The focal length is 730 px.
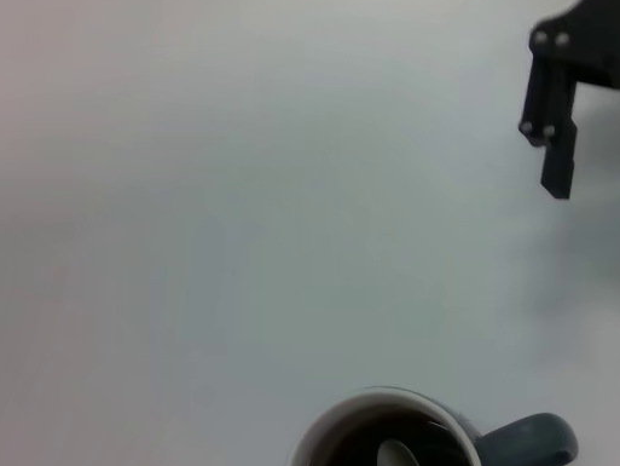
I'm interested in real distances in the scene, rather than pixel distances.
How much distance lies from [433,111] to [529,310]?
0.135 metres

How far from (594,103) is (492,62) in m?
0.064

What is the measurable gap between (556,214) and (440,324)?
0.085 meters

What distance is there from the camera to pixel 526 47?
44.3 cm

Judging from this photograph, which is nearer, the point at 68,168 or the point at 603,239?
the point at 603,239

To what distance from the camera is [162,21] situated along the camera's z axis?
537 millimetres

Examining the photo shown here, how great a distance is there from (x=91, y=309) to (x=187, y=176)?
10.3 cm

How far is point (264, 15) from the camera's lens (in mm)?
512

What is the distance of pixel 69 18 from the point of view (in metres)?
0.567

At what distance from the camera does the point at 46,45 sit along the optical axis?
22.13 inches

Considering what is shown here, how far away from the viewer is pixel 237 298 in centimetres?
42.8

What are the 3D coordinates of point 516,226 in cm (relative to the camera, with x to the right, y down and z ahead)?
(11.1, -0.3, 39.8)

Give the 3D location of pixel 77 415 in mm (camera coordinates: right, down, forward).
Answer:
(-135, 106, 426)

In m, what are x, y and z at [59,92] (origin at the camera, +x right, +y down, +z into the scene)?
(-0.182, -0.102, 0.538)

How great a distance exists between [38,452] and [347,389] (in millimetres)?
187

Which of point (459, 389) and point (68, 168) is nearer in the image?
point (459, 389)

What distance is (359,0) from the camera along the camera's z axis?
493mm

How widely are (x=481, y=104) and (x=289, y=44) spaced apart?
0.138 meters

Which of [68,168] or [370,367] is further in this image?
[68,168]

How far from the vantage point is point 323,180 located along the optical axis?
0.444 metres

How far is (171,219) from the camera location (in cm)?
46.4
